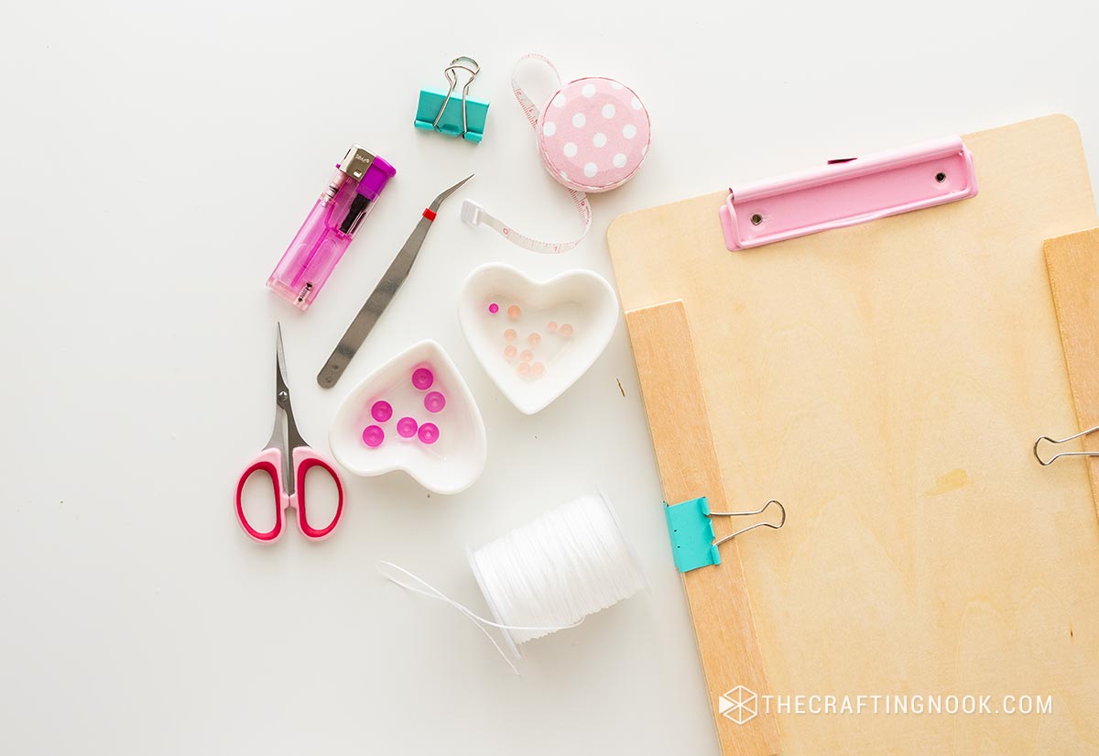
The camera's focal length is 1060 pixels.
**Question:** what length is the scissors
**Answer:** 10.2 cm

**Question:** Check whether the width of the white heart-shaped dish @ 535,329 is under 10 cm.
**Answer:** yes

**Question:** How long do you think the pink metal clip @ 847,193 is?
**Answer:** 12.1 cm

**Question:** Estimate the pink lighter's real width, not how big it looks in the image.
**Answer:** 2.3 cm

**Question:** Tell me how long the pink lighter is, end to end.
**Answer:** 7.9 cm

